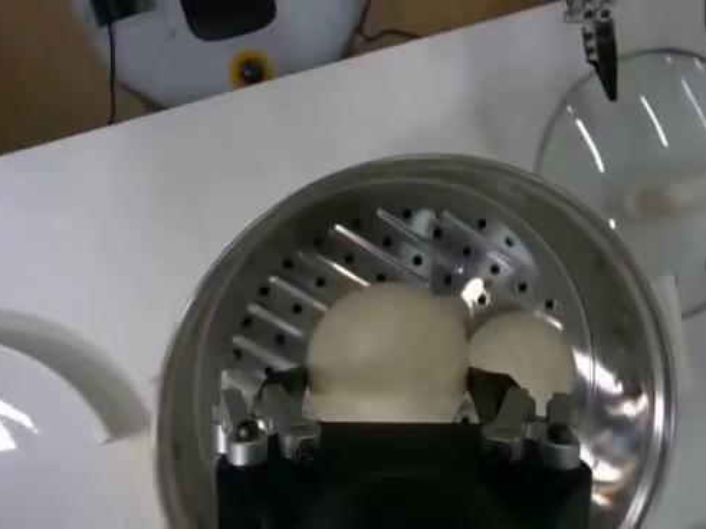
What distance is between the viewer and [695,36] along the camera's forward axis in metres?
0.487

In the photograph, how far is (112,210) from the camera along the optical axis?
0.429 m

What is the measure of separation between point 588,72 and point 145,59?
78.1 centimetres

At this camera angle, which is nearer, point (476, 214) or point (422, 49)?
point (476, 214)

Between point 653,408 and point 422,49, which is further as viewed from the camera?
point 422,49

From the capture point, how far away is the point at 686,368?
0.508 metres

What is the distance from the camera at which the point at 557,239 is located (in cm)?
30.9

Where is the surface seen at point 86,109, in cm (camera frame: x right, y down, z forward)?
(-58.1, -33.7, 103.8)

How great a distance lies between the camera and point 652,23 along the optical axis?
481 millimetres

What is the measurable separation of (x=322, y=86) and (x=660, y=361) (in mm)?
356

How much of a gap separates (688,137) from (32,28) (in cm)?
122.9

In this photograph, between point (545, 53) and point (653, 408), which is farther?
point (545, 53)

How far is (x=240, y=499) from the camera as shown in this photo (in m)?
0.129

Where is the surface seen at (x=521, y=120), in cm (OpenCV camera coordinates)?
(17.2, -14.7, 47.5)

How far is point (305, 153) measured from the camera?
44.9 cm

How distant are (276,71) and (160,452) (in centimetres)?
82.7

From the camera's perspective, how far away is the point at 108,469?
0.430 meters
